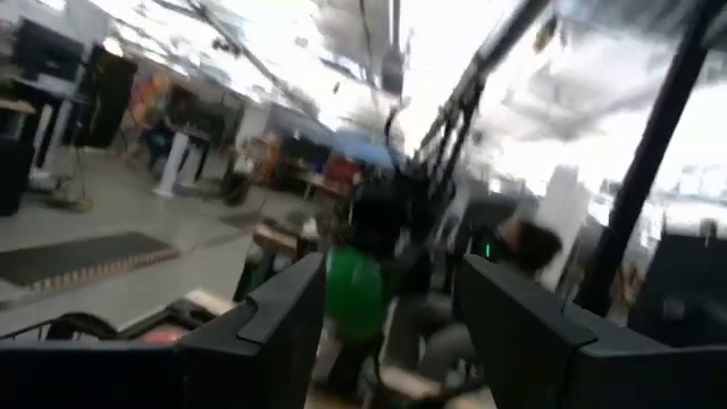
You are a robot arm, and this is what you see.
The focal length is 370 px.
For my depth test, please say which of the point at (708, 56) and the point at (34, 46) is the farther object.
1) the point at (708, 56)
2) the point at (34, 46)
2
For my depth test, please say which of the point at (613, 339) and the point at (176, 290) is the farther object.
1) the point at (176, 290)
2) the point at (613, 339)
1
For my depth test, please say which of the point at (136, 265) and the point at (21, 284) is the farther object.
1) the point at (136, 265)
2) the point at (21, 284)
1
